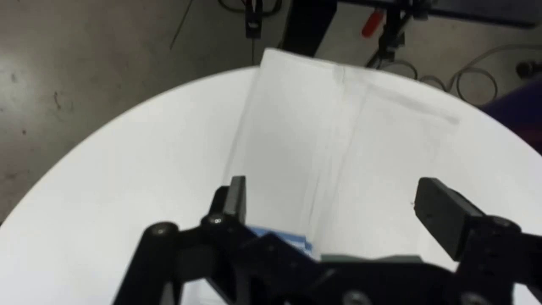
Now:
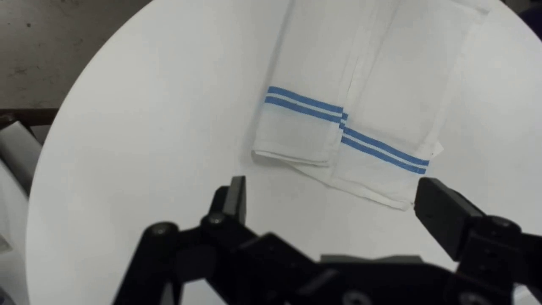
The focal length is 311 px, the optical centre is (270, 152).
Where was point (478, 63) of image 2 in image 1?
[457, 174]
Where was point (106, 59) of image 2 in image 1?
[38, 199]
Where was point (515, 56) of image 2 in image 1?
[498, 163]
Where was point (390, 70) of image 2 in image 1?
[356, 189]
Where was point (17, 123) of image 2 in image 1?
out of view
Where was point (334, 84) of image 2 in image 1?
[293, 209]
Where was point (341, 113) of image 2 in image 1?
[304, 243]
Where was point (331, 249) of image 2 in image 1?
out of view
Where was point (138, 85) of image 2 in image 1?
[70, 225]
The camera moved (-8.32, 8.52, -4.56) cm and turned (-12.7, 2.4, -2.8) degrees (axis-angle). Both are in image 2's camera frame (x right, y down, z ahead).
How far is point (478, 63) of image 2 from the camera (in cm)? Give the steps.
Same point in image 1: (457, 174)
Lens distortion: small
With the camera's turn undone = (457, 174) rotated by (12.7, -2.4, 2.8) degrees = (441, 114)
Disparity in y = 114 - 63 = 51 px
Pixels from centre = 114 - 152 = -38 px
Depth = (focal length · move down - pixels from centre · move ahead) / disparity = (311 · 8.52 - (-38) · (-4.56)) / 51 = (2649.72 - 173.28) / 51 = 2476.44 / 51 = 48.6 cm
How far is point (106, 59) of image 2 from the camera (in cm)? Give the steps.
Same point in image 1: (38, 199)
Lens distortion: small
With the camera's turn undone = (38, 199) rotated by (12.7, -2.4, 2.8) degrees = (18, 118)
Disparity in x = 18 - 106 = -88 px
Pixels from centre = 18 - 270 = -252 px
Depth = (focal length · move right - pixels from centre · move ahead) / disparity = (311 · (-8.32) - (-252) · (-4.56)) / (-88) = (-2587.52 - 1149.12) / (-88) = -3736.64 / (-88) = 42.5 cm
